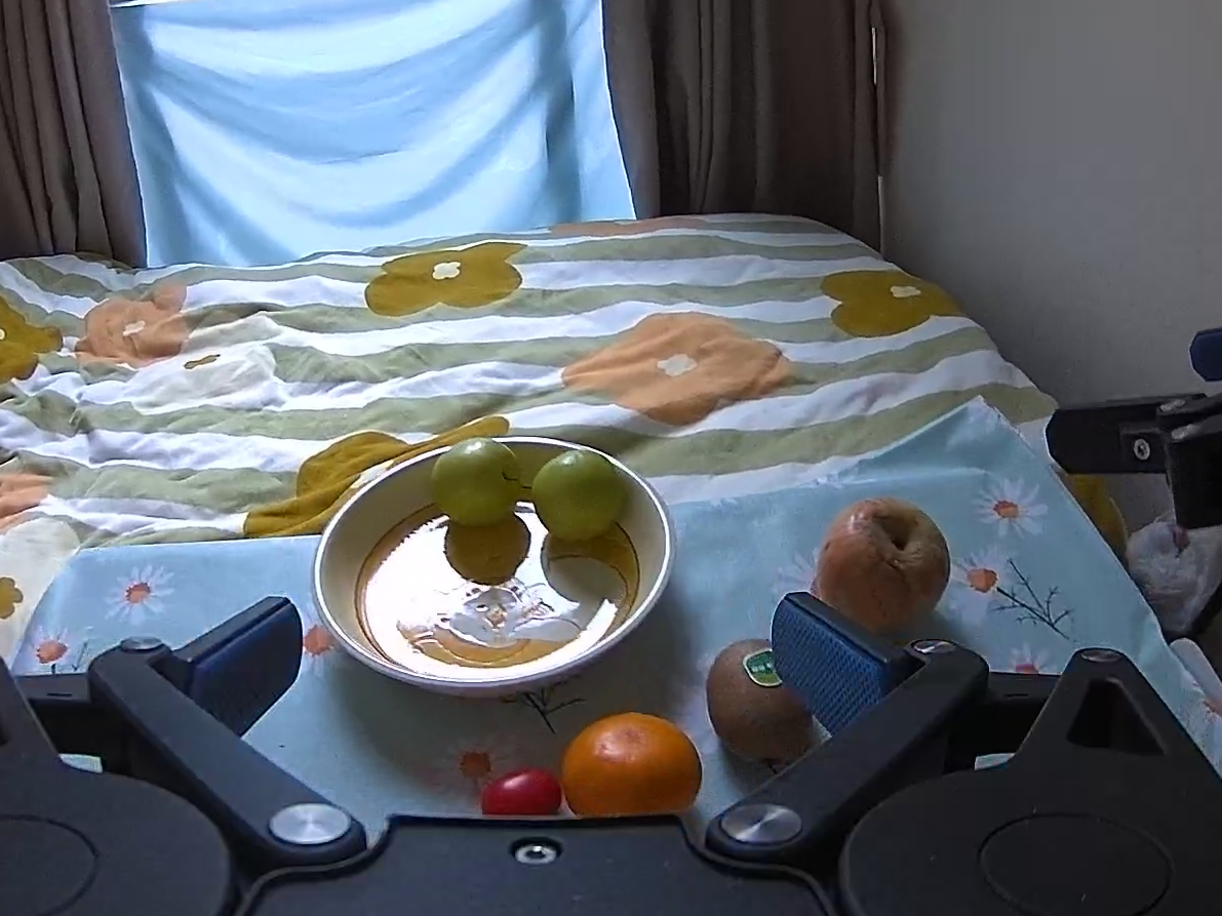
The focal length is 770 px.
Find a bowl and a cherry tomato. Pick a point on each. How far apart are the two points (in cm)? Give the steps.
Bowl: pixel (396, 606), depth: about 41.2 cm
Cherry tomato: pixel (527, 791), depth: about 29.6 cm
Offset across the image: about 9.1 cm
Depth offset = 41.2 - 29.6 = 11.6 cm
Distance = sqrt(offset across the image^2 + depth offset^2) = sqrt(9.1^2 + 11.6^2) = 14.7 cm
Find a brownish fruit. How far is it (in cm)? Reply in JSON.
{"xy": [881, 569], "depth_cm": 33.7}
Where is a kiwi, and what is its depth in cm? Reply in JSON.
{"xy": [755, 713], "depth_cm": 30.8}
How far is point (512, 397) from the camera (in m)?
0.946
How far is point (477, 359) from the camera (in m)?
1.033
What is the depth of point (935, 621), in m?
0.369
